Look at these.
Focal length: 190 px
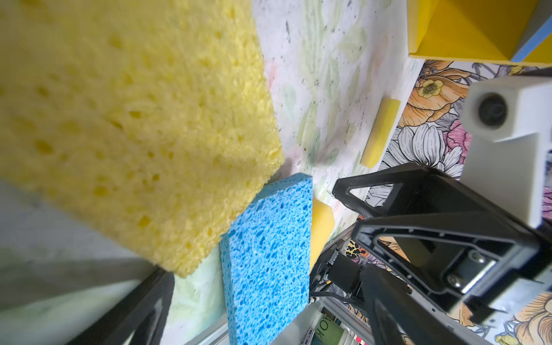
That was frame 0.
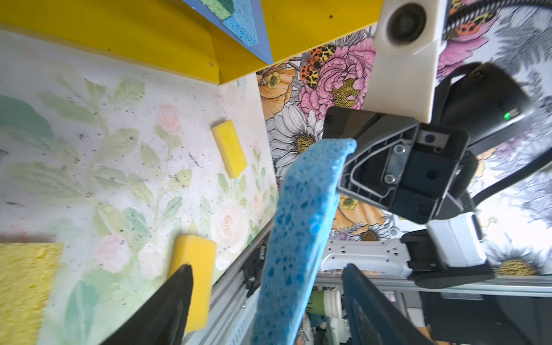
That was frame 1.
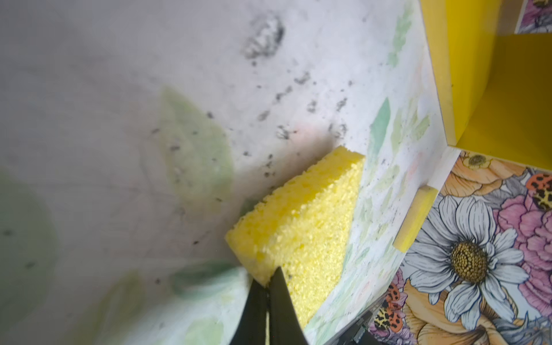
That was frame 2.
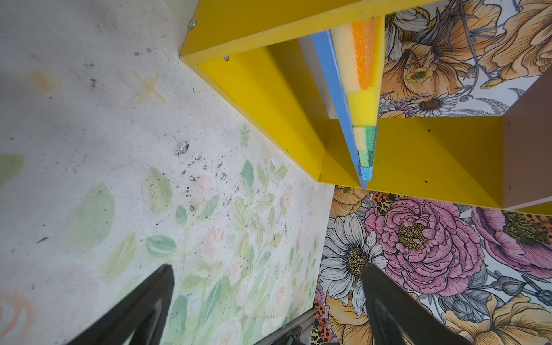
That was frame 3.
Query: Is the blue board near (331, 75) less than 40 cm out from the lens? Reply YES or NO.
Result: YES
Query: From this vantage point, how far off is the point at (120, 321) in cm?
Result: 6.0 cm
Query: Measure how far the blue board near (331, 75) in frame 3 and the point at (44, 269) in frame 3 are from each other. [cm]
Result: 24.6 cm
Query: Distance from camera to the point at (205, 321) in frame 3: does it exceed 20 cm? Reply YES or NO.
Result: YES
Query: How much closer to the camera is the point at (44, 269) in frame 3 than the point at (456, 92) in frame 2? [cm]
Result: 8.7 cm
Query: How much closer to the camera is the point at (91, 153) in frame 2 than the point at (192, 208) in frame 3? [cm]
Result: 17.5 cm
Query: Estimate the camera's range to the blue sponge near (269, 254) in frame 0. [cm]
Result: 13.1 cm
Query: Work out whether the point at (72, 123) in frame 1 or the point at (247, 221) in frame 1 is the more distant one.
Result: the point at (247, 221) in frame 1
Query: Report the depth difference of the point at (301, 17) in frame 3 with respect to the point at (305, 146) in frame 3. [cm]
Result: -34.6 cm
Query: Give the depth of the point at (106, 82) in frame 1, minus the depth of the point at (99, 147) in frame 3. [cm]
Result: 8.8 cm
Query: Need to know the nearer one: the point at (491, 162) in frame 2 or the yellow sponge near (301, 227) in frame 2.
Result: the yellow sponge near (301, 227) in frame 2
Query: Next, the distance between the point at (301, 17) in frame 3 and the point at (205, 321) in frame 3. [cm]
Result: 33.1 cm
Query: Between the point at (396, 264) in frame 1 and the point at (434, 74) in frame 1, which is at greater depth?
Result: the point at (396, 264) in frame 1
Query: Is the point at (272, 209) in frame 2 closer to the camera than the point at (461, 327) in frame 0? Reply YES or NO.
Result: YES
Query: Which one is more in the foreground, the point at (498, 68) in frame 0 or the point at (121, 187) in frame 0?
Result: the point at (121, 187) in frame 0
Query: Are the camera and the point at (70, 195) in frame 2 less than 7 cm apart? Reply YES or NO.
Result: YES
